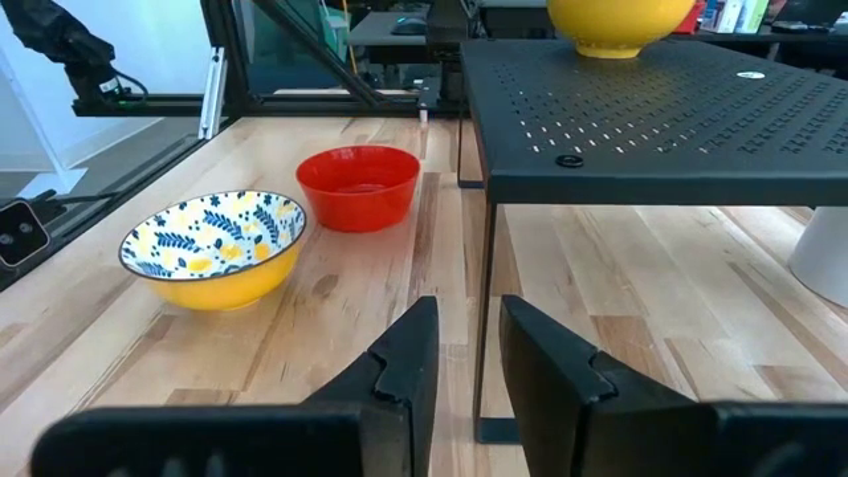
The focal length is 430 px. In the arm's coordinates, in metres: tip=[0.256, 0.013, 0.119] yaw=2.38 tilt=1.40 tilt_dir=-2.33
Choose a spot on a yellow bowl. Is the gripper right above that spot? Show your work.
Yellow bowl: at (611, 27)
Spot straight below the gripper: below the picture
Offset right in the picture ≈ 0.122 m
Offset up in the picture ≈ 0.263 m
Picture right, in the arm's axes = (cos(yaw), sin(yaw)) = (cos(2.38), sin(2.38)) = (-0.724, 0.690)
Picture up, in the arm's axes = (-sin(yaw), cos(yaw)) = (-0.690, -0.724)
Move = offset right * picture right + offset up * picture up = 0.122 * (-0.724, 0.690) + 0.263 * (-0.690, -0.724) = (-0.270, -0.106) m
Target = tip + move = (0.256, 0.013) + (-0.270, -0.106) = (-0.014, -0.093) m
Distance to move = sqrt((-0.270)^2 + (-0.106)^2) = 0.290 m
Lined up (within 0.02 m)? 0.290 >= 0.02, so no
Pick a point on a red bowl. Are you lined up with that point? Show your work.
Red bowl: at (358, 179)
Spot straight below the gripper: below the picture
Offset right in the picture ≈ -0.091 m
Offset up in the picture ≈ 0.350 m
Picture right, in the arm's axes = (cos(yaw), sin(yaw)) = (cos(2.38), sin(2.38)) = (-0.724, 0.690)
Picture up, in the arm's axes = (-sin(yaw), cos(yaw)) = (-0.690, -0.724)
Move = offset right * picture right + offset up * picture up = -0.091 * (-0.724, 0.690) + 0.350 * (-0.690, -0.724) = (-0.176, -0.316) m
Target = tip + move = (0.256, 0.013) + (-0.176, -0.316) = (0.080, -0.303) m
Distance to move = sqrt((-0.176)^2 + (-0.316)^2) = 0.362 m
Lined up (within 0.02 m)? 0.362 >= 0.02, so no
